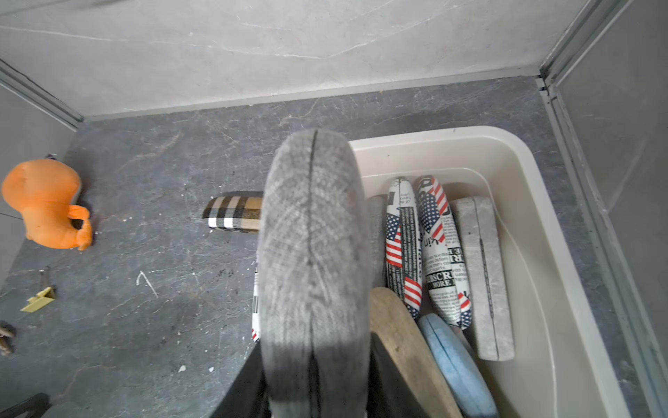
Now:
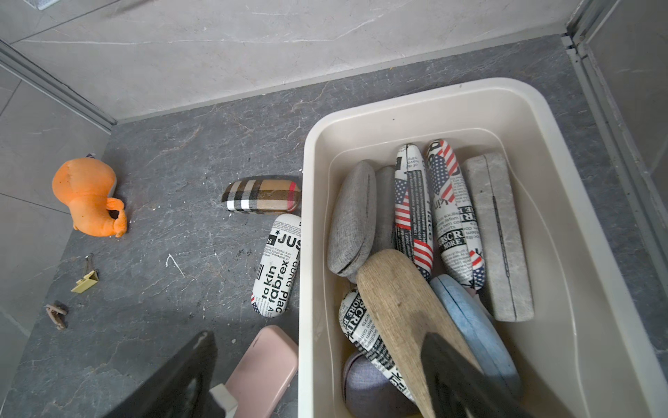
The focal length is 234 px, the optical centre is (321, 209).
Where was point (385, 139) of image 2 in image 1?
[378, 172]
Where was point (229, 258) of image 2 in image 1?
[209, 279]
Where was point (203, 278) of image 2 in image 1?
[178, 299]
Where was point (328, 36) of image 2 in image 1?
[320, 54]
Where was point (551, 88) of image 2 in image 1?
[526, 127]
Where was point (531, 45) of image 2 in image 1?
[510, 83]
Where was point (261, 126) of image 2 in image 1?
[246, 138]
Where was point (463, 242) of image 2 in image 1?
[452, 284]
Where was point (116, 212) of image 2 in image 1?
[79, 222]
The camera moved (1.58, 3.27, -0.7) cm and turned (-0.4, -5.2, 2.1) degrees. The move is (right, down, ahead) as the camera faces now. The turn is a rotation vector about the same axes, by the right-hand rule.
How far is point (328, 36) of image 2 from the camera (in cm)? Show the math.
Same point in image 1: (320, 54)
Lens distortion: small, but non-square pixels can throw off triangulation
Depth ≈ 47.7 cm
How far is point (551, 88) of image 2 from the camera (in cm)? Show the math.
Same point in image 1: (526, 127)
Lens distortion: small, but non-square pixels can throw off triangulation
Depth ≈ 38.8 cm
